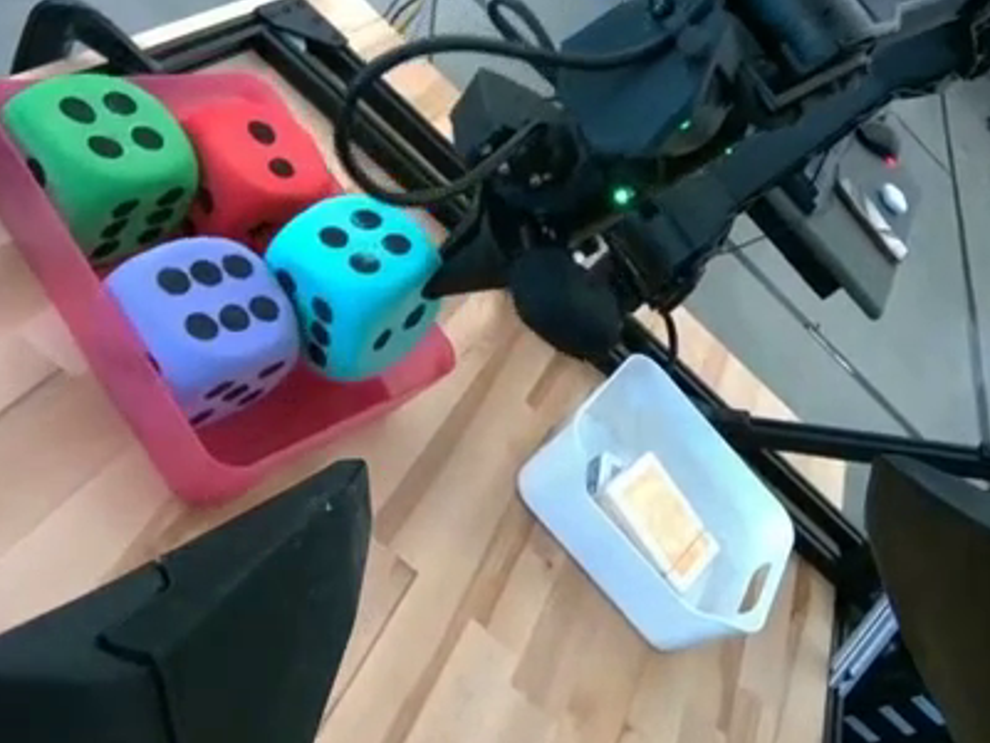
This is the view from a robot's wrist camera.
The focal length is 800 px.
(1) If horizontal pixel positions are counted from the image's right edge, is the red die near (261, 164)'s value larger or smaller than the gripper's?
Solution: larger
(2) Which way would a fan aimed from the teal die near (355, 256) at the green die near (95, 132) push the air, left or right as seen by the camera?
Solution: left
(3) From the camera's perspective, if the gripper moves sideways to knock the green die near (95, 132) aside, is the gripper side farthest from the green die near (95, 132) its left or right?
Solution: right
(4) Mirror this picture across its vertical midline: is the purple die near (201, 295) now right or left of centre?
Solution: right
